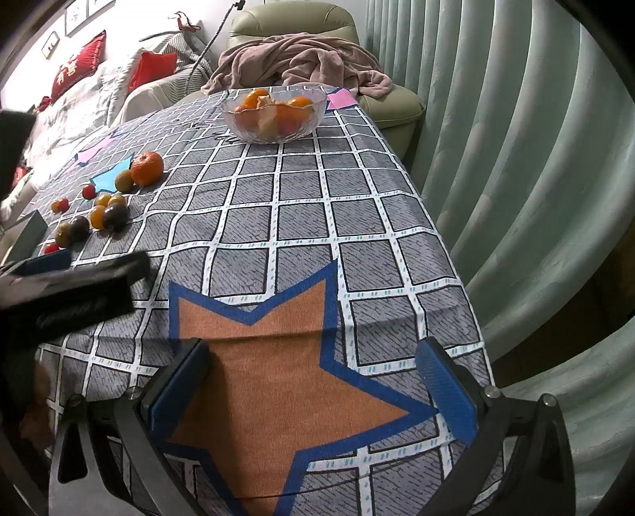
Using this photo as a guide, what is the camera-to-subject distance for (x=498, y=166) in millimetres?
394

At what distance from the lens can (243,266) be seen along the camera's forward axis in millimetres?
144

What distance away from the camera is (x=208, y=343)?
11.4cm

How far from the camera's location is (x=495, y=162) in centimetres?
42.5

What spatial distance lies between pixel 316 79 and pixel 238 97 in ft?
2.027

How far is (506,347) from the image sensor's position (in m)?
0.446

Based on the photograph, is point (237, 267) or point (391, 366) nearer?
point (391, 366)

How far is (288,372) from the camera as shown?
10.7cm

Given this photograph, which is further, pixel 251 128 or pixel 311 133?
pixel 311 133

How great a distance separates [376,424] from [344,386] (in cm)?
2.4

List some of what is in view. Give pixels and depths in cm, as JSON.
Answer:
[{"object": "bowl", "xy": [272, 113], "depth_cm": 21.2}, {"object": "orange star", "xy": [270, 357], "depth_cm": 11.1}]

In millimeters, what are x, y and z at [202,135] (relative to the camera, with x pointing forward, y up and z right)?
(281, 191, -154)

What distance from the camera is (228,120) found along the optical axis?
22.7 cm

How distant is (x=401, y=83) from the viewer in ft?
2.731

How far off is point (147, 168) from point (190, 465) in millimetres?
253

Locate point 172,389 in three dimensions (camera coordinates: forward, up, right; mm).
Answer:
(72, -43, -51)

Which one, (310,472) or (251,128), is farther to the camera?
(251,128)

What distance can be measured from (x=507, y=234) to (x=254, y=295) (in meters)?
0.544
